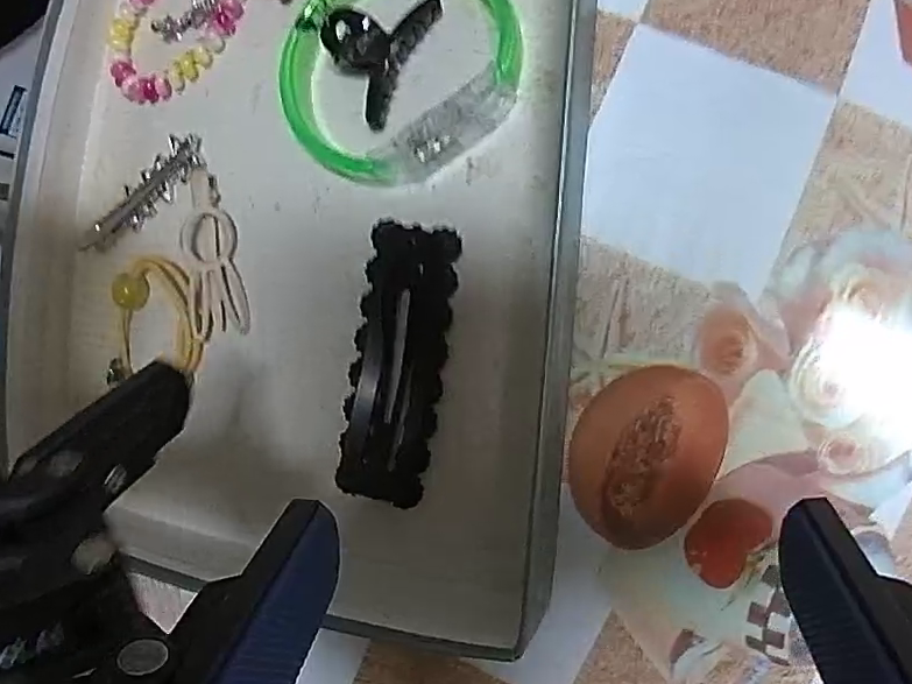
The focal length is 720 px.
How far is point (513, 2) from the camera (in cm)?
20.5
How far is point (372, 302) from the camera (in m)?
0.21
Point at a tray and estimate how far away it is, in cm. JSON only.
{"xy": [456, 575], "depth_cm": 20.4}
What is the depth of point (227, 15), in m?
0.22
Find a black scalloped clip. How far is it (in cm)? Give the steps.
Location: (390, 411)
Endpoints: (376, 499), (419, 226)
Size in the image = sqrt((419 - 376)^2 + (499 - 226)^2) = 276 px
Physical size: about 8.2 cm
Depth = focal length * physical size / size in the image = 720 * 8.2 / 276 = 21.4 cm
